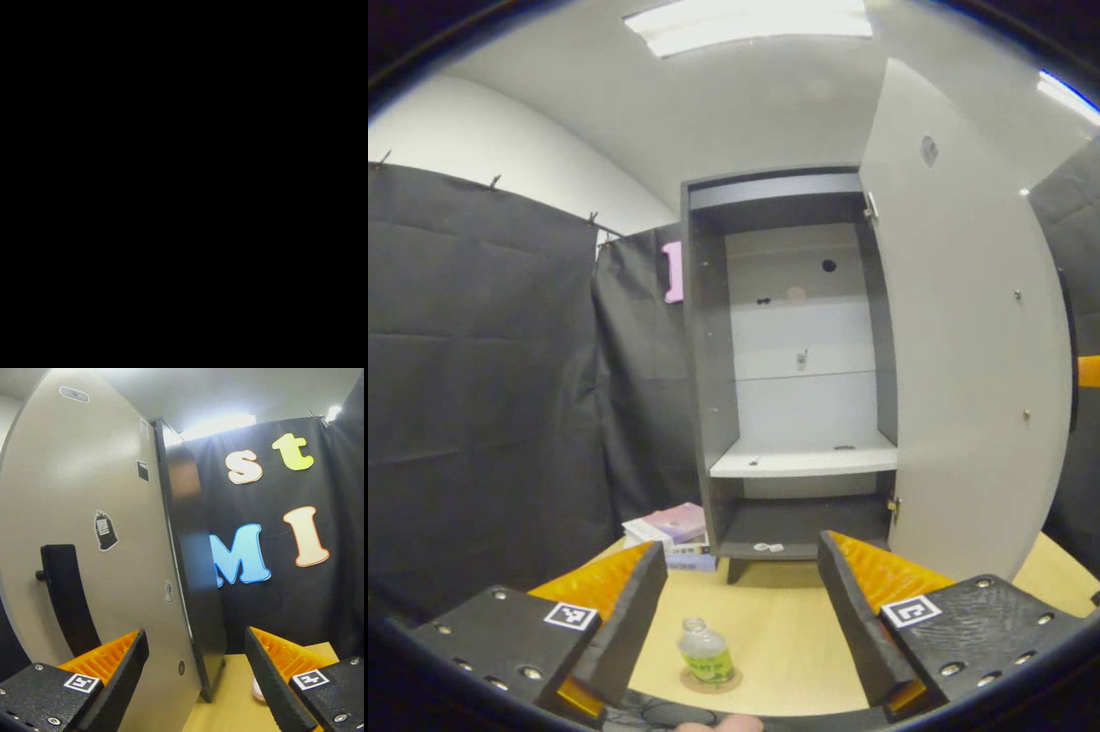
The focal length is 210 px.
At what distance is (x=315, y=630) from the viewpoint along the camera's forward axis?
0.712 metres

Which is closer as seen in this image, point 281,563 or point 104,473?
point 104,473

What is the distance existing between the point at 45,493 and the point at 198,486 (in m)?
0.615

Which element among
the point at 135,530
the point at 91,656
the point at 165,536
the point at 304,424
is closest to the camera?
the point at 91,656

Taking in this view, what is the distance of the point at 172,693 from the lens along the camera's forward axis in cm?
28.4

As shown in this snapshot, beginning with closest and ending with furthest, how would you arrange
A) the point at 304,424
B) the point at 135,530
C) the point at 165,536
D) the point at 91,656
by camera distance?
the point at 91,656 < the point at 135,530 < the point at 165,536 < the point at 304,424

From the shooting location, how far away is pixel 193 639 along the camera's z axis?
41.5cm

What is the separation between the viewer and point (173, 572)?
1.342 ft

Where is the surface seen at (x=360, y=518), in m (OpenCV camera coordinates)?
(0.771, -0.143, 0.618)

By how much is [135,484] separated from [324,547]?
83.5 centimetres

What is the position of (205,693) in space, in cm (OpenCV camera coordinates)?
(5.3, 43.8, 41.7)

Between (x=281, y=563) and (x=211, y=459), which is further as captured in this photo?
(x=211, y=459)

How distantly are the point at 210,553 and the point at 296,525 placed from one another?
1.516 ft

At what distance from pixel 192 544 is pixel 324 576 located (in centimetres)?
65.5

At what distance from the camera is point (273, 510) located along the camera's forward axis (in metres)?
0.855

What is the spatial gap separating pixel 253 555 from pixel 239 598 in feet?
0.723

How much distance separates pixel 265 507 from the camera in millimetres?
869

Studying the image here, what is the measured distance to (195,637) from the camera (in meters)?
0.413

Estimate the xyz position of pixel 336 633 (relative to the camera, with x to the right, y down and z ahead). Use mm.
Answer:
(702, 457, 670)

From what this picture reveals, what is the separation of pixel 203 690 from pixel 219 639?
0.214 metres

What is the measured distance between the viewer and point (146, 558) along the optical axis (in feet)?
1.067

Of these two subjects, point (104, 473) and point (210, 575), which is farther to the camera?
point (210, 575)

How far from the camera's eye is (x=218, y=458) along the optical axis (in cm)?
101.2
